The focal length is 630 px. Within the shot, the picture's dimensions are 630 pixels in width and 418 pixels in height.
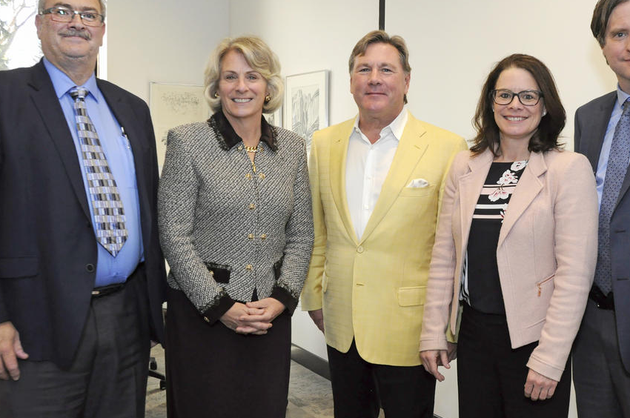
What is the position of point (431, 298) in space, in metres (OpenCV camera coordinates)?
(0.37, 0.28, 1.97)

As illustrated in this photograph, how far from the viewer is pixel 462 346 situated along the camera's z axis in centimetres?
190

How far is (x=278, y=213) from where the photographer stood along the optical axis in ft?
6.97

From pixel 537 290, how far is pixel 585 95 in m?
1.24

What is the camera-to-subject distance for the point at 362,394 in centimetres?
223

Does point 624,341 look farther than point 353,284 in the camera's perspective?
No

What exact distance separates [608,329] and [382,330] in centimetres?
71

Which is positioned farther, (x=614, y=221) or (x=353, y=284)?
(x=353, y=284)

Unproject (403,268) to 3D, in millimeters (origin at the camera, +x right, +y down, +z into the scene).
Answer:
(299, 201, 2116)

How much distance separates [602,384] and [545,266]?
0.41 m

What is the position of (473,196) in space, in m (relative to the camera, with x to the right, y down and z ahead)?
(0.47, -0.04, 1.85)

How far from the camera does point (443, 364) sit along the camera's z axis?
2.01 meters

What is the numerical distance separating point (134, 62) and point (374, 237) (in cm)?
414

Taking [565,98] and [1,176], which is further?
[565,98]

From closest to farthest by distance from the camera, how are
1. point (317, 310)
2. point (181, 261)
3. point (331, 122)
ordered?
point (181, 261), point (317, 310), point (331, 122)

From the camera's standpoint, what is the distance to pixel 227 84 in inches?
83.0

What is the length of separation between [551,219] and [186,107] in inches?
180

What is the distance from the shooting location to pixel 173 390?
215 cm

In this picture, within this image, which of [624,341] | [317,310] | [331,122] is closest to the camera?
[624,341]

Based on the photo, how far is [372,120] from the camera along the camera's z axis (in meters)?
2.22

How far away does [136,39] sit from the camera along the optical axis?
559 centimetres

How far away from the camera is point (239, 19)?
5771 millimetres

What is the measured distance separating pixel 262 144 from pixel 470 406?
3.58 feet
